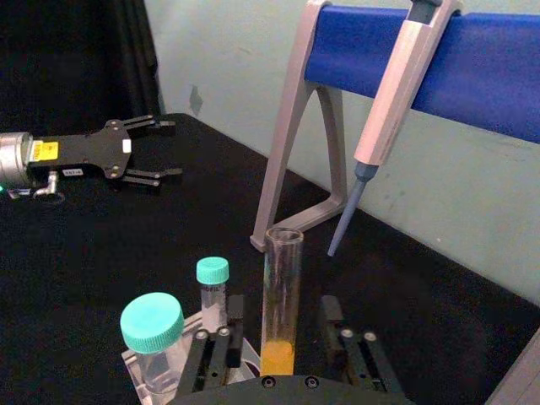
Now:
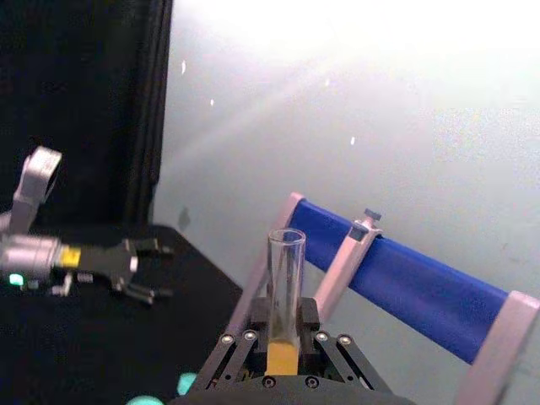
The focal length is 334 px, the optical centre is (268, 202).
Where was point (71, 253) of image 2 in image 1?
[47, 146]
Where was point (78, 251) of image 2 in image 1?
[55, 143]
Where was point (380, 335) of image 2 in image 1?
[451, 177]
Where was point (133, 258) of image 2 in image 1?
[125, 140]
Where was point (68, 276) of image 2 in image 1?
[52, 174]
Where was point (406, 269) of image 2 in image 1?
[512, 51]
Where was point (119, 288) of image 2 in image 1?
[114, 176]
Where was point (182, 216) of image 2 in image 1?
[193, 97]
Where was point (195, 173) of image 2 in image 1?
[192, 38]
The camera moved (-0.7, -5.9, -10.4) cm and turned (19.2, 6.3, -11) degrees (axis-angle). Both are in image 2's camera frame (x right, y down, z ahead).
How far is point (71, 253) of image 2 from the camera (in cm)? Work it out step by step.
In image 1: (47, 146)
Lens distortion: small
Without the rotation = (47, 146) rotated by (-19.2, -6.3, 11) degrees = (1, 211)
Shift in x = 1 - 71 = -70 px
Pixels from centre = 1 - 268 = -267 px
Depth = (focal length * move right - pixels from centre * move ahead) / shift = (334 * (-0.7) - (-267) * (-10.4)) / (-70) = (-233.8 - 2776.8) / (-70) = -3010.6 / (-70) = 43.0 cm
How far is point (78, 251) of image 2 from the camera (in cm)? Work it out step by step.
In image 1: (55, 143)
Lens distortion: small
Without the rotation = (55, 143) rotated by (-19.2, -6.3, 11) degrees = (11, 210)
Shift in x = 11 - 78 = -67 px
Pixels from centre = 11 - 268 = -257 px
Depth = (focal length * move right - pixels from centre * move ahead) / shift = (334 * (-0.7) - (-257) * (-10.4)) / (-67) = (-233.8 - 2672.8) / (-67) = -2906.6 / (-67) = 43.4 cm
